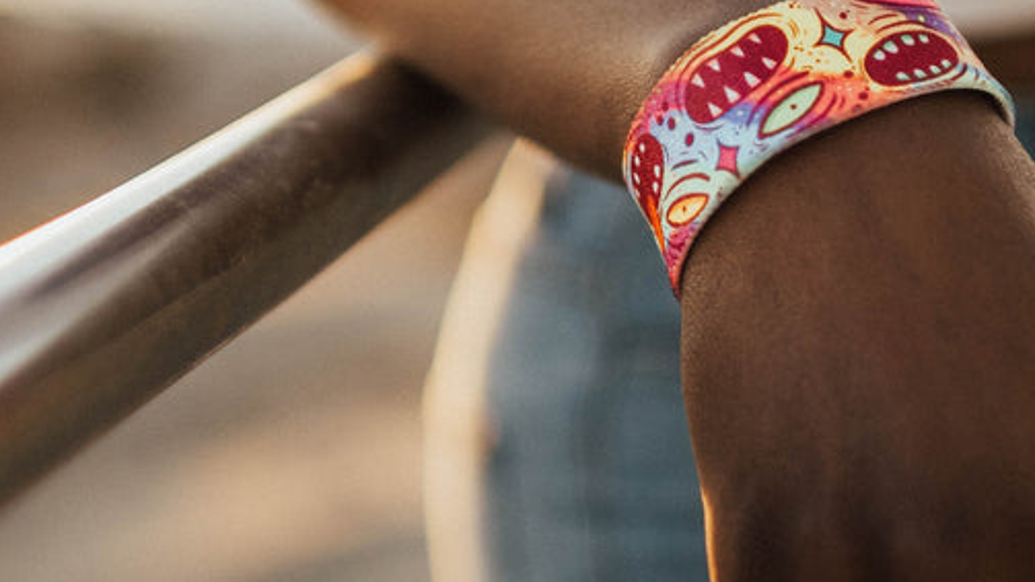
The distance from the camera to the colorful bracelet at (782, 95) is 35.7cm.
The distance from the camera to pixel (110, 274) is 36.7cm.
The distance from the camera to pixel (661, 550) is 52.7cm.
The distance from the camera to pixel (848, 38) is 36.4cm.
